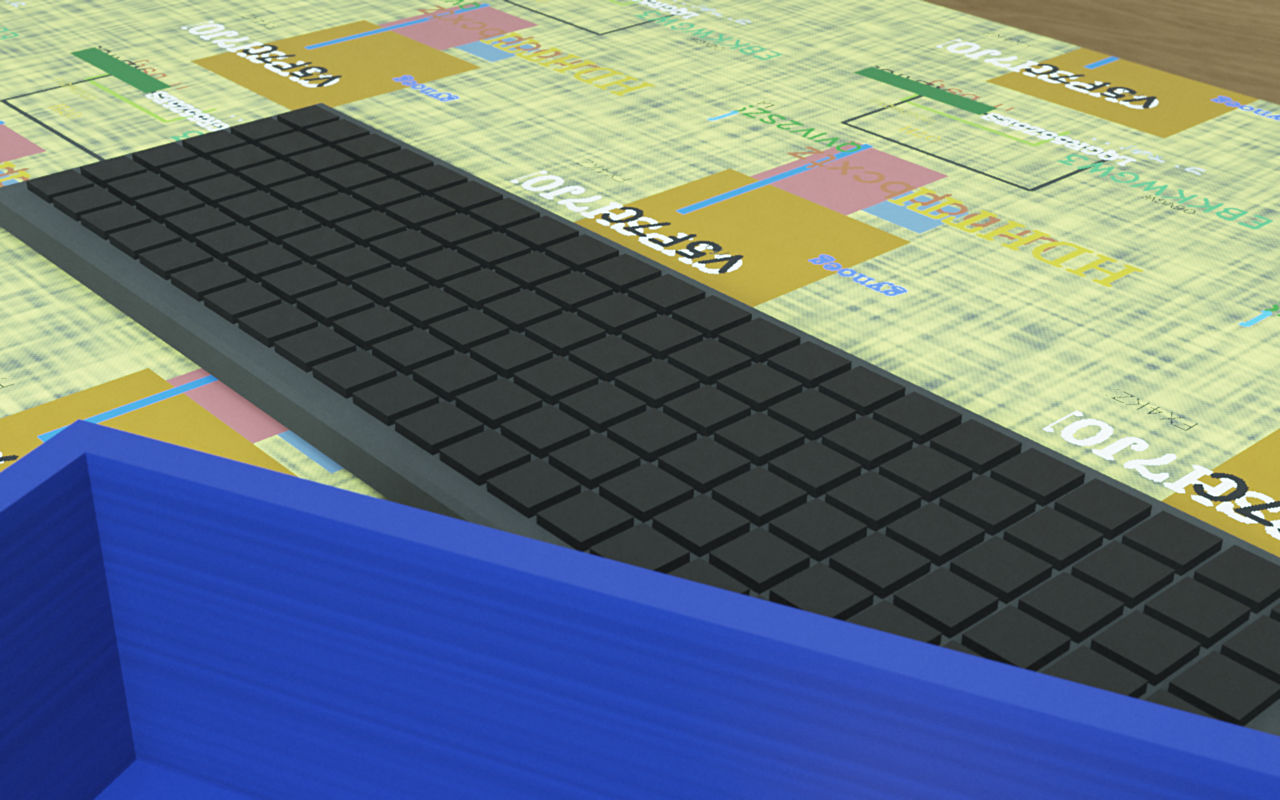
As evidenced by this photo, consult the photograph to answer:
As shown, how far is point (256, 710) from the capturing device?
34.0 centimetres

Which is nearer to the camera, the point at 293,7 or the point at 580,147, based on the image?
the point at 580,147

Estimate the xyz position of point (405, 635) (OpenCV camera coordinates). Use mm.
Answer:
(-41, 41, 314)

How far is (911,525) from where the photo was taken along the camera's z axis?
1.361 ft

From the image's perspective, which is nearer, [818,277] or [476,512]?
[476,512]

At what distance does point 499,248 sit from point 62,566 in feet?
0.786

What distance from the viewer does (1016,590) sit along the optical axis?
15.51 inches

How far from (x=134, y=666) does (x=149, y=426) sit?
0.481 feet

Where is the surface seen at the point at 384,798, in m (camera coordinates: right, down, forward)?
(-0.048, 0.074, 0.336)

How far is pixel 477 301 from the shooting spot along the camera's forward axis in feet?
1.691

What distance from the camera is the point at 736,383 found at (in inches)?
18.65

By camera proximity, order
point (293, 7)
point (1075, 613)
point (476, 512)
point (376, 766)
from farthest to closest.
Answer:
1. point (293, 7)
2. point (476, 512)
3. point (1075, 613)
4. point (376, 766)

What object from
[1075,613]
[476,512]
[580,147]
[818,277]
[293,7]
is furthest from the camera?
[293,7]

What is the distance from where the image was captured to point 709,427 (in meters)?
0.454

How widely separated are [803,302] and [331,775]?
0.261 metres

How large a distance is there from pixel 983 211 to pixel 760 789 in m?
0.360

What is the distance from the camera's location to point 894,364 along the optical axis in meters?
0.520

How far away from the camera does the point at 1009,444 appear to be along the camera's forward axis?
0.447 m

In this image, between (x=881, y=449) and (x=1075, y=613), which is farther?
(x=881, y=449)

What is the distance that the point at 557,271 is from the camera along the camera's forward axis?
0.533 meters

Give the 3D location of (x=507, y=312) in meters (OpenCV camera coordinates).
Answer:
(-0.037, -0.025, 0.509)

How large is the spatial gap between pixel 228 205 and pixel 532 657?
0.311 meters

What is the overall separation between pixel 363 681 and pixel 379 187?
292mm
